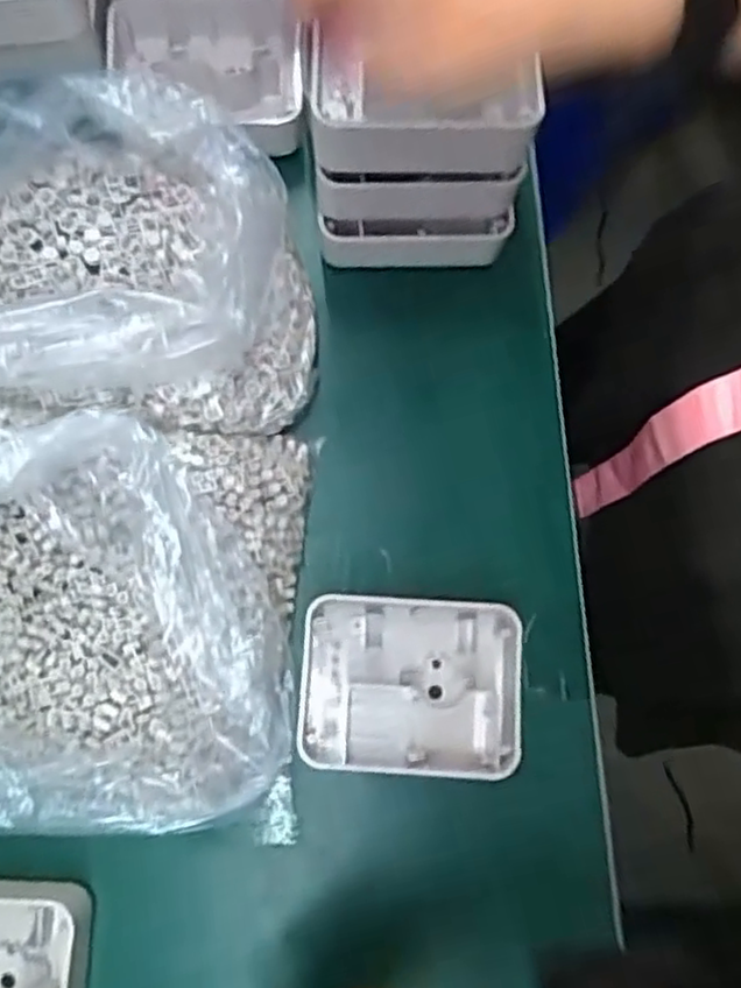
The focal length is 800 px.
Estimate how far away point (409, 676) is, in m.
0.47
